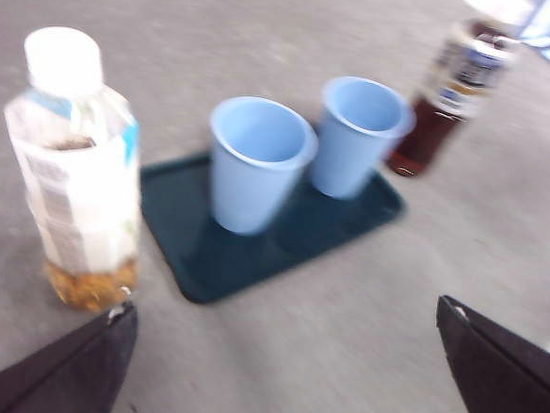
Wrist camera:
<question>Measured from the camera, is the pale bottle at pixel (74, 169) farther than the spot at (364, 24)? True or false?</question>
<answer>false</answer>
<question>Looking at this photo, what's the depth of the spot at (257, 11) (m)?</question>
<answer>0.704 m</answer>
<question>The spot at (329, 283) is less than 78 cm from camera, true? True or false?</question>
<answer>true</answer>
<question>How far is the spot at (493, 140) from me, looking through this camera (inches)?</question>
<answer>25.0 in</answer>
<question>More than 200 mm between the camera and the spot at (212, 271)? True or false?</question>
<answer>true</answer>
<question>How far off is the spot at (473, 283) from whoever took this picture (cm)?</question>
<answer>45.2 cm</answer>
